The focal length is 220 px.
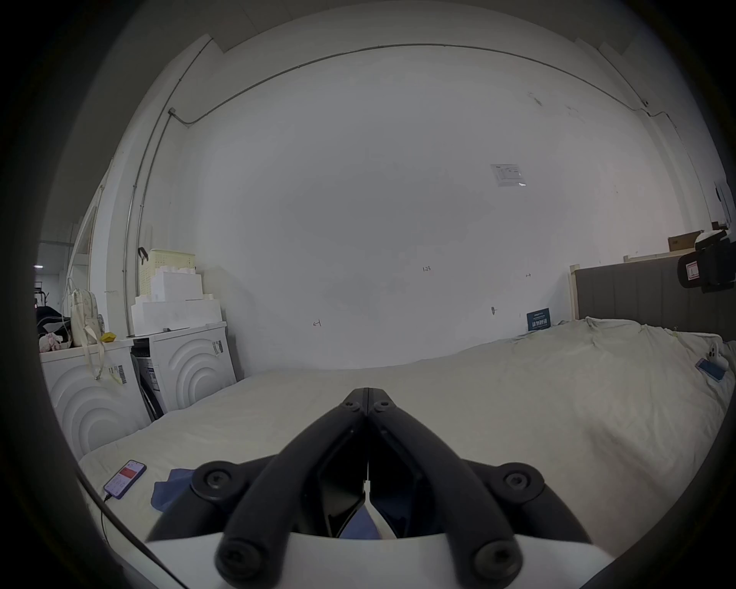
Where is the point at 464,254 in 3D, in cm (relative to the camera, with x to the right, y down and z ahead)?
(51.0, -21.6, 107.7)

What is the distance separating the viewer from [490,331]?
105.7 cm

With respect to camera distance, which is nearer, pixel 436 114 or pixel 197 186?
pixel 436 114

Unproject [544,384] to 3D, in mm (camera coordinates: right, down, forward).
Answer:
(525, 265, 474)

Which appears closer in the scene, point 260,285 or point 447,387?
point 447,387

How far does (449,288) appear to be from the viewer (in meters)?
1.089

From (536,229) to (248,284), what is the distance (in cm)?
181.9

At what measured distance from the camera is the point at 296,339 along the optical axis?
3.959 feet

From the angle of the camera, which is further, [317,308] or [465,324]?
[317,308]

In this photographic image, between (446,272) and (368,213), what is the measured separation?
0.527 meters

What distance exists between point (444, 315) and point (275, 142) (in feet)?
5.258

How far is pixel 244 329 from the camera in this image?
1261mm

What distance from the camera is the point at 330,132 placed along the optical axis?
115.9 centimetres

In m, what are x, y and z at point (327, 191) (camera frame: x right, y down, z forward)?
(-0.239, -0.608, 1.167)

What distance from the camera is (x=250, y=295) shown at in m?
1.250

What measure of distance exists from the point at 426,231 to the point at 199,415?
1338 millimetres

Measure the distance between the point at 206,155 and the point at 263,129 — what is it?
649 millimetres

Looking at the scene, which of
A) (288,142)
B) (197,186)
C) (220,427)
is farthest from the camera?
(197,186)

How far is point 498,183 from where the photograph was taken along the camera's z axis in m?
1.039

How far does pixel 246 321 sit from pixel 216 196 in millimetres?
1000

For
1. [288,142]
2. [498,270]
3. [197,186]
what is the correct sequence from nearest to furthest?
[498,270] < [288,142] < [197,186]

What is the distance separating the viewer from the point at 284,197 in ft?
3.957

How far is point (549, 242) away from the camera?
997mm
